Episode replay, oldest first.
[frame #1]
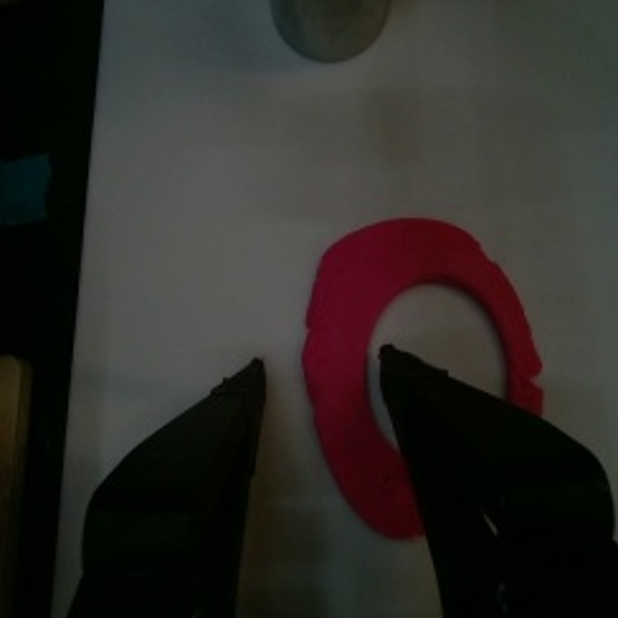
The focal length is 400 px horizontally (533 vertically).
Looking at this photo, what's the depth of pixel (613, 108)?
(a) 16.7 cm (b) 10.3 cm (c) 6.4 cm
a
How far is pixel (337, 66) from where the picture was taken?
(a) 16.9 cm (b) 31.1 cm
a
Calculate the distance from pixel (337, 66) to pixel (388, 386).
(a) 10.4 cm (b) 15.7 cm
a
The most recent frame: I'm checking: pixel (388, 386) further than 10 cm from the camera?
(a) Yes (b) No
a
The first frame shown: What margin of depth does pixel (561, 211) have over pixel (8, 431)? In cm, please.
2.1 cm
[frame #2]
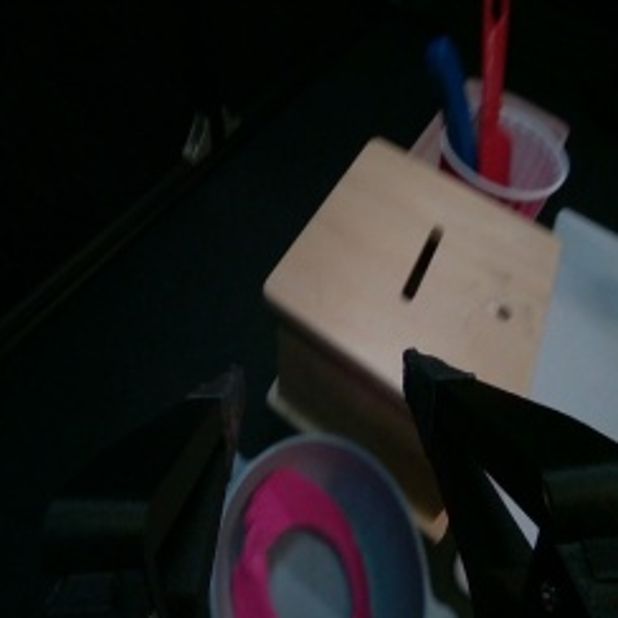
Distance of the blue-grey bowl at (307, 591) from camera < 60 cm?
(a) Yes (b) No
a
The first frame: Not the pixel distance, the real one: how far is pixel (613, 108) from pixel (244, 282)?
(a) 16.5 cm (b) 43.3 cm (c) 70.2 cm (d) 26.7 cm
a
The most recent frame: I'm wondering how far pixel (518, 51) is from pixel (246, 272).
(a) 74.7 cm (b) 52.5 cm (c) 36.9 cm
b
